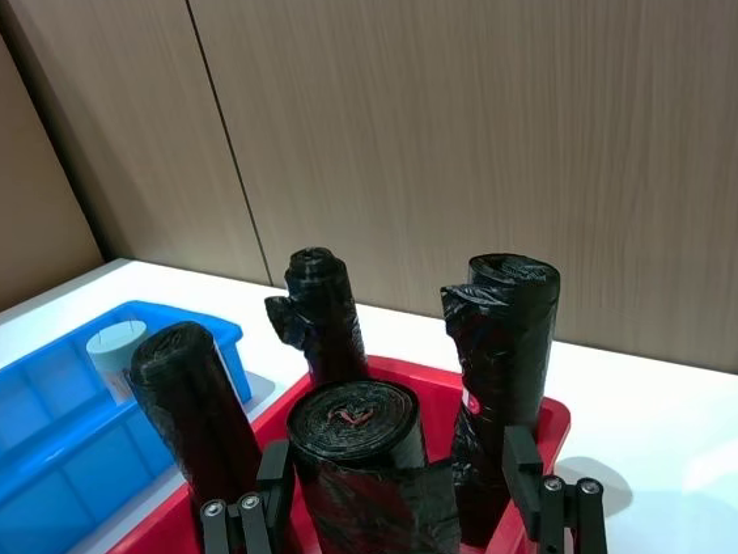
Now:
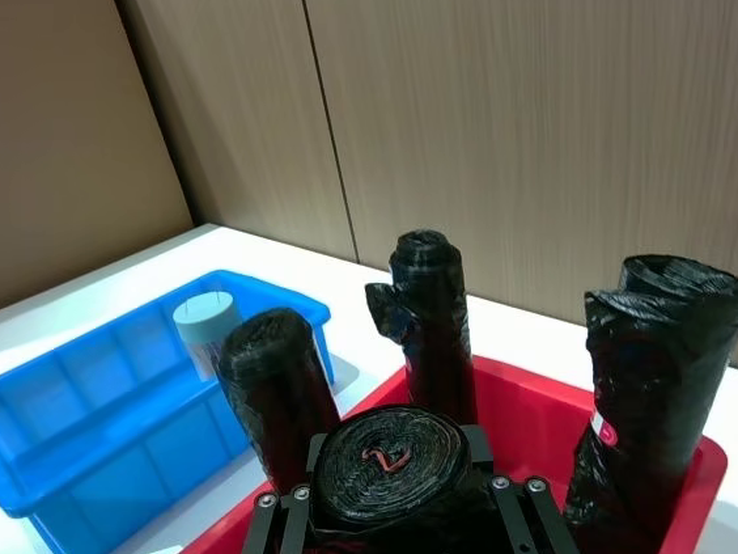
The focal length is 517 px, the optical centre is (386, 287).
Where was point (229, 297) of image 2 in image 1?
[142, 325]
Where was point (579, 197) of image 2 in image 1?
[458, 211]
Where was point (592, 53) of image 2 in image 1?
[454, 88]
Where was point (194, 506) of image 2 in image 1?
[117, 526]
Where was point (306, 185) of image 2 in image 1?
[216, 214]
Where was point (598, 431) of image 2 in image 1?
[466, 403]
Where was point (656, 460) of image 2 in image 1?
[509, 420]
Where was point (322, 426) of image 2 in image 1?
[229, 420]
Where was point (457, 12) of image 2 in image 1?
[340, 53]
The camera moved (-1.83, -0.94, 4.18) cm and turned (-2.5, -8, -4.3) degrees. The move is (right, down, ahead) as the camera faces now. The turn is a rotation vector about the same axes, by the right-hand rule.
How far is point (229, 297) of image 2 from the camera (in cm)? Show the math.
Match in image 1: (142, 325)
Lens distortion: small
With the camera's turn undone = (142, 325) rotated by (2.5, 8, 4.3) degrees = (224, 286)
Shift in y = 286 - 297 = -11 px
Pixels from centre = 286 - 287 = -1 px
Depth = (focal length * move down - pixels from centre * move ahead) / shift = (517 * (-0.94) - (-1) * 4.18) / (-11) = (-485.98 - (-4.18)) / (-11) = -481.8 / (-11) = 43.8 cm
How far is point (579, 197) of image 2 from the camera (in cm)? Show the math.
Match in image 1: (458, 211)
Lens distortion: small
With the camera's turn undone = (458, 211) rotated by (2.5, 8, 4.3) degrees = (541, 194)
Shift in x = 541 - 579 = -38 px
Pixels from centre = 541 - 386 = 155 px
Depth = (focal length * move right - pixels from centre * move ahead) / shift = (517 * (-1.83) - 155 * 4.18) / (-38) = (-946.11 - 647.9) / (-38) = -1594.01 / (-38) = 41.9 cm
